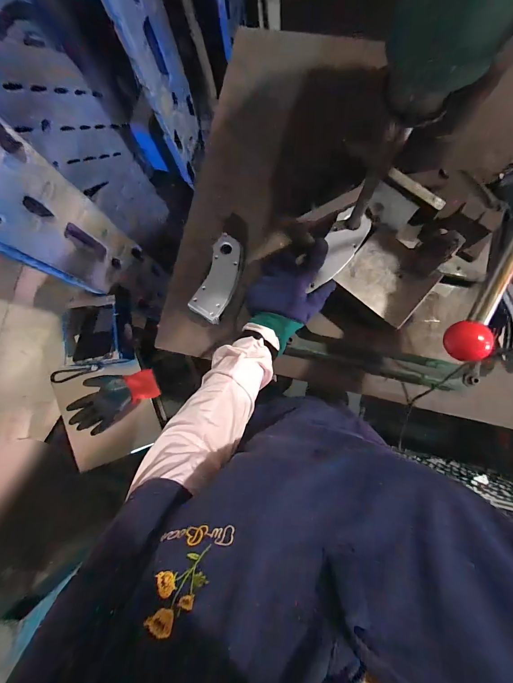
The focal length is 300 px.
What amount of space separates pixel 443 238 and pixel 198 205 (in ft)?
1.514

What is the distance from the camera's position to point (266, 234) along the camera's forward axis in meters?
0.634

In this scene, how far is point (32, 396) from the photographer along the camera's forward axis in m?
0.761

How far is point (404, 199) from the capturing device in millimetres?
532

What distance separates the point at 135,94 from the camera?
2.494 feet

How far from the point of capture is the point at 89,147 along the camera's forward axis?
0.666 meters

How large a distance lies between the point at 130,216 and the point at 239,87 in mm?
416

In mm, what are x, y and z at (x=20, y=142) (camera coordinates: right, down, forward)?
(-325, -275, 418)

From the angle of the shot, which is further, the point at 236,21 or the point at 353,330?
the point at 236,21

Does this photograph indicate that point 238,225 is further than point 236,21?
No

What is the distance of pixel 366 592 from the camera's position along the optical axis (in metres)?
0.175

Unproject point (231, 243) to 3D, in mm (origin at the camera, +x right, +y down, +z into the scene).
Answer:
(-52, -204, 630)

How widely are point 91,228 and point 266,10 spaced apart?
110.1cm

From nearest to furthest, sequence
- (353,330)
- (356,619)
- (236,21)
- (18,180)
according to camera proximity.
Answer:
1. (356,619)
2. (18,180)
3. (353,330)
4. (236,21)

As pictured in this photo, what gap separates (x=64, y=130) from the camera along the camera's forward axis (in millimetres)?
599

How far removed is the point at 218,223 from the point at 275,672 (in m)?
0.636

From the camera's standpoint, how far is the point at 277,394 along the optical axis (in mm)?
591

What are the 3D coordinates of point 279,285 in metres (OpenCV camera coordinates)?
(0.036, -0.088, 0.471)

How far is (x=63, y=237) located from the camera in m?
0.529

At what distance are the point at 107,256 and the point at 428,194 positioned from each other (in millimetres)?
639

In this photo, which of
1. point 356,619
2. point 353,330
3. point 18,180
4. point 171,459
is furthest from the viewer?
point 353,330

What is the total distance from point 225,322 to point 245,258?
0.458ft

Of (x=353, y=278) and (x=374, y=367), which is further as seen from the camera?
(x=374, y=367)
